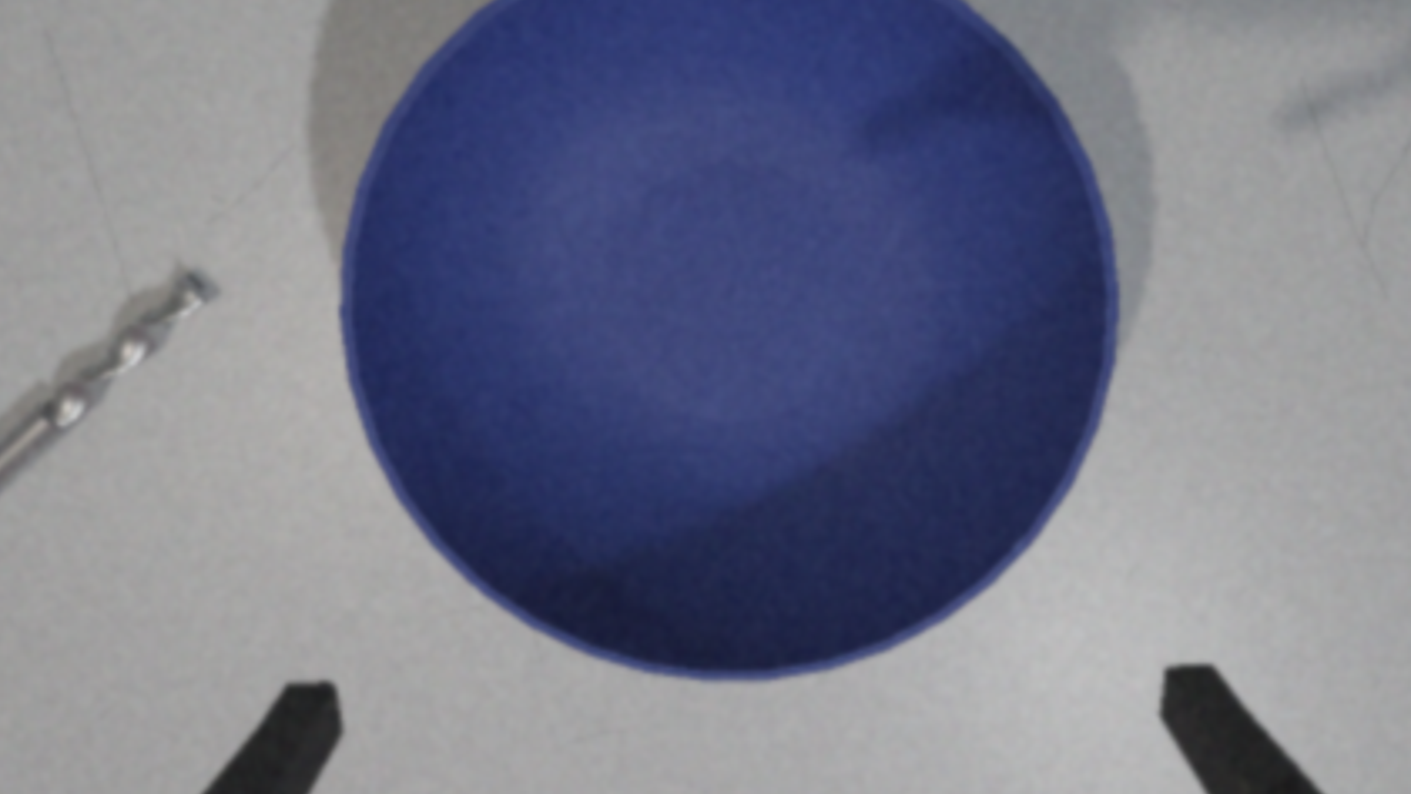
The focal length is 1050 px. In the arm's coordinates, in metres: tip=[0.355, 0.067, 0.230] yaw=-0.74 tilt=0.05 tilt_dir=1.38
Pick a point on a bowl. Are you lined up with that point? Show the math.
Bowl: pixel (728, 303)
Spot straight below the gripper: (757, 324)
Error right in the image ≈ -0.007 m
Error up in the image ≈ 0.007 m
Image right, in the arm's axes = (cos(yaw), sin(yaw)) = (cos(-0.74), sin(-0.74)) = (0.738, -0.674)
Image up, in the arm's axes = (-sin(yaw), cos(yaw)) = (0.674, 0.738)
Move = error right · image right + error up · image up = -0.007 · (0.738, -0.674) + 0.007 · (0.674, 0.738) = (0.000, 0.010) m
New position = tip + move = (0.355, 0.067) + (0.000, 0.010) = (0.355, 0.077) m
Length of the move = √(0.000² + 0.010²) = 0.010 m
Lined up (within 0.02 m)? 0.010 < 0.02, so yes
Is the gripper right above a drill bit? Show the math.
Drill bit: pixel (65, 407)
Spot straight below the gripper: (757, 324)
Error right in the image ≈ -0.205 m
Error up in the image ≈ -0.022 m
Image right, in the arm's axes = (cos(yaw), sin(yaw)) = (cos(-0.74), sin(-0.74)) = (0.738, -0.674)
Image up, in the arm's axes = (-sin(yaw), cos(yaw)) = (0.674, 0.738)
Move = error right · image right + error up · image up = -0.205 · (0.738, -0.674) + (-0.022) · (0.674, 0.738) = (-0.166, 0.122) m
New position = tip + move = (0.355, 0.067) + (-0.166, 0.122) = (0.189, 0.189) m
Length of the move = √((-0.166)² + 0.122²) = 0.206 m
Lined up (within 0.02 m)? 0.206 ≥ 0.02, so no
